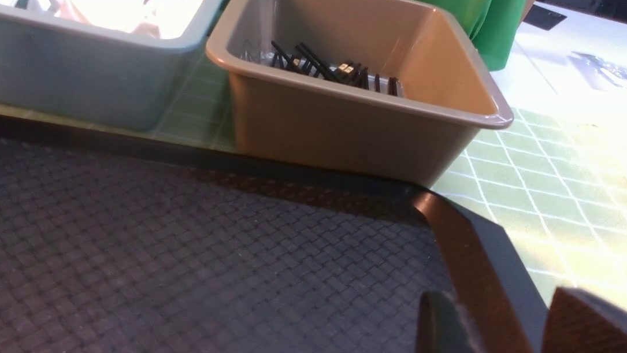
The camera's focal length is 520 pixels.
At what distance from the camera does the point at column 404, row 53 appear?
62.6 cm
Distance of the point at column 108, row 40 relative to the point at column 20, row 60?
7.9 cm
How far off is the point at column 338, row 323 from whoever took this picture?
30.3 cm
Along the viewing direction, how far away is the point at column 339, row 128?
39.1 cm
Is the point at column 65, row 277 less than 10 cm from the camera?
no
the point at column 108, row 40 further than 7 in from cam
yes
